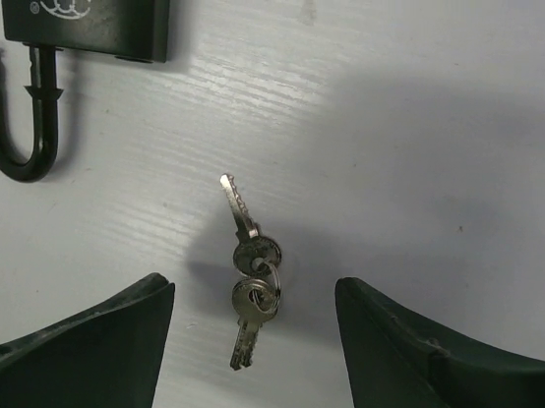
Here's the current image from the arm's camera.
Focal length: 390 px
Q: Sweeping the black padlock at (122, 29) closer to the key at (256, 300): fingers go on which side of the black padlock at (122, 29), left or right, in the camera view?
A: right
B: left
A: B: left
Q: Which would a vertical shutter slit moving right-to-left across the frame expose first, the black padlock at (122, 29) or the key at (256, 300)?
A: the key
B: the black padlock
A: A: the key
